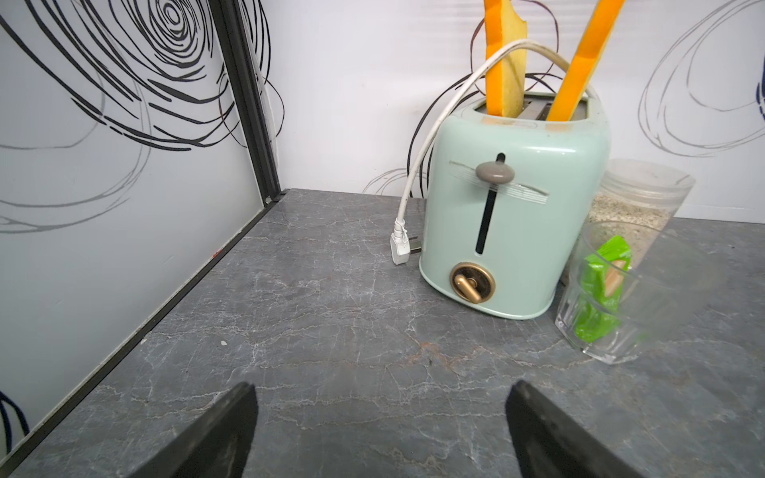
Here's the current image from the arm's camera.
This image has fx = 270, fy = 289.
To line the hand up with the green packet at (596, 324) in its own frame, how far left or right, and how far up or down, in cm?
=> Right: 17.7 centimetres, down: 6.7 centimetres.
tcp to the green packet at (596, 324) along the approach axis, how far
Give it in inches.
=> 4.1 inches.
